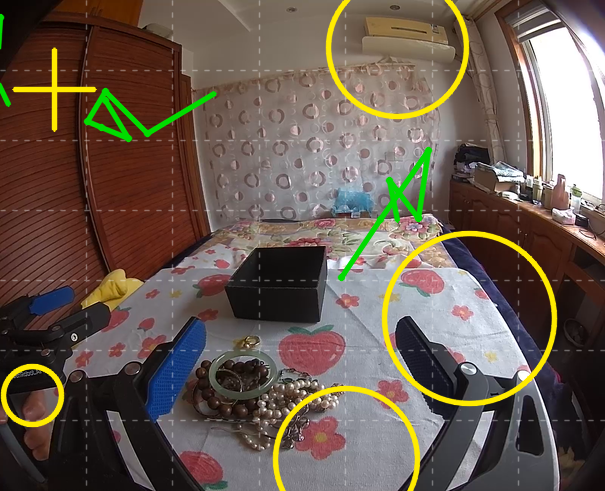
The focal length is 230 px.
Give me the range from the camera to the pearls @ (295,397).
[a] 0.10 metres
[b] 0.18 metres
b
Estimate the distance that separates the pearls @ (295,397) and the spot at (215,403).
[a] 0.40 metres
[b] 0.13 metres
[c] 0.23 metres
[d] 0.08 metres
d
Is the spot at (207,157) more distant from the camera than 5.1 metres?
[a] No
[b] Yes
a
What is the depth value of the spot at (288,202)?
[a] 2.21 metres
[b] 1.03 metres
a
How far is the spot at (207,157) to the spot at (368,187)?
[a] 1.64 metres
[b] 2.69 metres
a
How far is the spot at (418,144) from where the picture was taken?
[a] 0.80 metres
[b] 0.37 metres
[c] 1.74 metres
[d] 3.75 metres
c
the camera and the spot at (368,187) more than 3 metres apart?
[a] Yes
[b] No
b
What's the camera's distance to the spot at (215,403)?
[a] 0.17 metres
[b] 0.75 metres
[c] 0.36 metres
a
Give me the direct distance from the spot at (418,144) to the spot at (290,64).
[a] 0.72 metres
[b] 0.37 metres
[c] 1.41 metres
c
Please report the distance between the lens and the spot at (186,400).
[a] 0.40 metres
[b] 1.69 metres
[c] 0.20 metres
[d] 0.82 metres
c
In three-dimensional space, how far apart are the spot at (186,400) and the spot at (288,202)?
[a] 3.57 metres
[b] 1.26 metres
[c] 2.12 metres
c
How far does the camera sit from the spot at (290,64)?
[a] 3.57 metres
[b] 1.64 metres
b
